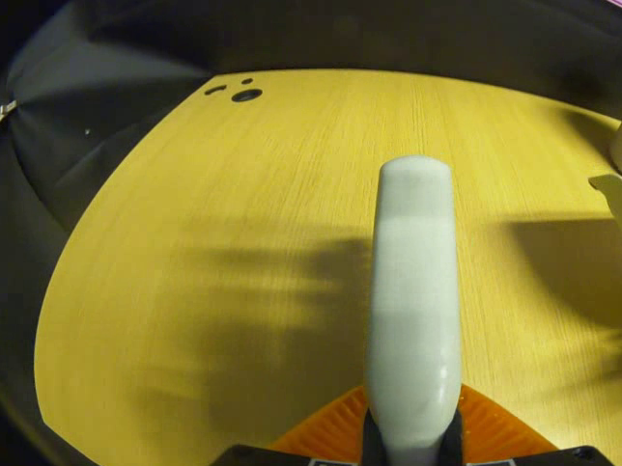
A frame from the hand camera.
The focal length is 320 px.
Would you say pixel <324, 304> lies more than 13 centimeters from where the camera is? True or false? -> True.
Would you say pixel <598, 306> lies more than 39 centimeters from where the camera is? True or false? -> False.
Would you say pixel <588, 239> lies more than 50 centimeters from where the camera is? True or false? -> False.
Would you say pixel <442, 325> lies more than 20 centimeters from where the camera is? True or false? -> False.
